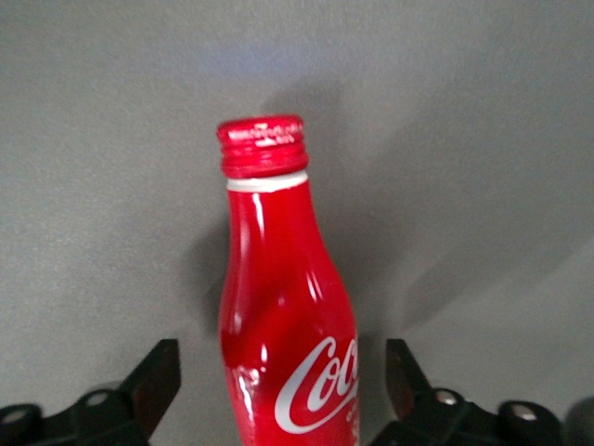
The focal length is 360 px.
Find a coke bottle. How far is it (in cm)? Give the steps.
Position in the image: (288, 332)
Edges: (226, 282), (340, 279)
Size in the image = sqrt((340 - 226)**2 + (282 - 279)**2) = 114 px
Actual size ~ 4.1 cm
Depth = focal length * actual size / size in the image = 360 * 4.1 / 114 = 12.9 cm
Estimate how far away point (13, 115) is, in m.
0.132
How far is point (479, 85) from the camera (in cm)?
14.1
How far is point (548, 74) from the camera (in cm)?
14.1
